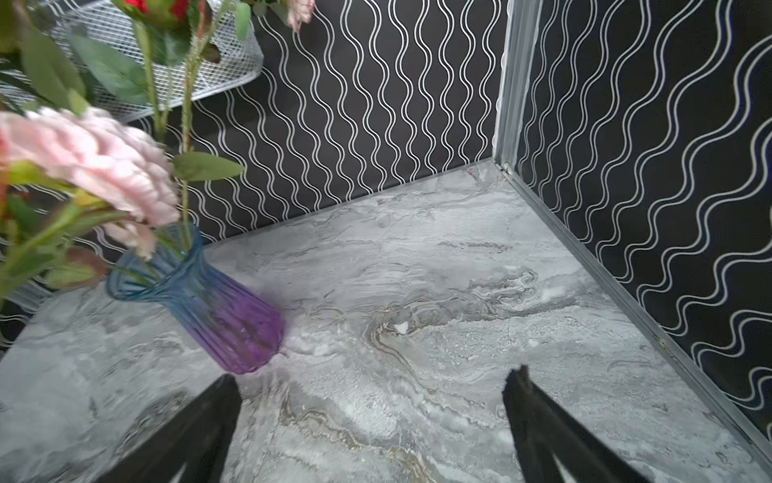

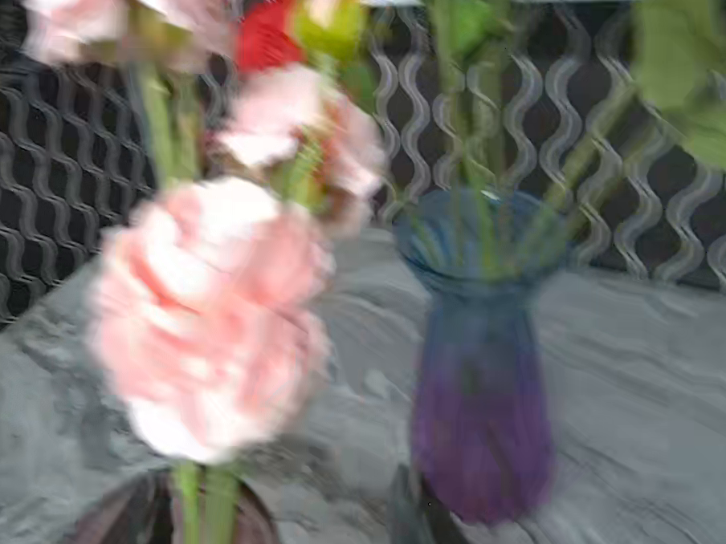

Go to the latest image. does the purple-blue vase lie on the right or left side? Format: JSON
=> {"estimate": "right"}
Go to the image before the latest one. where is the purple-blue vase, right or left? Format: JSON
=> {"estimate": "left"}
